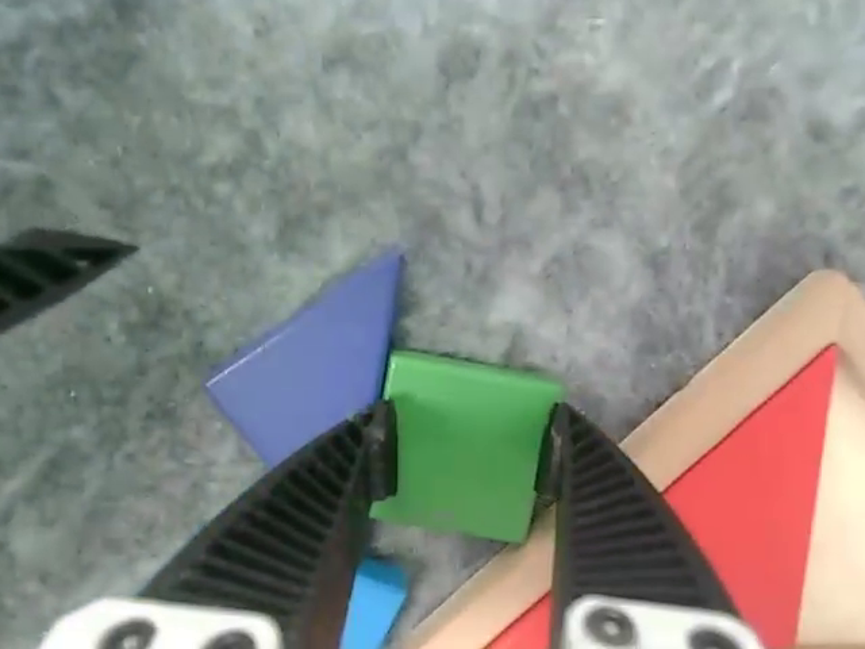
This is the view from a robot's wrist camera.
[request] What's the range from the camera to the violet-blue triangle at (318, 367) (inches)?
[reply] 4.8 in
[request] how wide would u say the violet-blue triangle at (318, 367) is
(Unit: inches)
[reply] 0.9 in
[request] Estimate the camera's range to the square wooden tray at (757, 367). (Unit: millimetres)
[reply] 124 mm
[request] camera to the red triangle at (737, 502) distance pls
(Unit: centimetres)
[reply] 12.9 cm
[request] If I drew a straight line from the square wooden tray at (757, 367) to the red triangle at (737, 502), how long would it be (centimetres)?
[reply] 2.9 cm
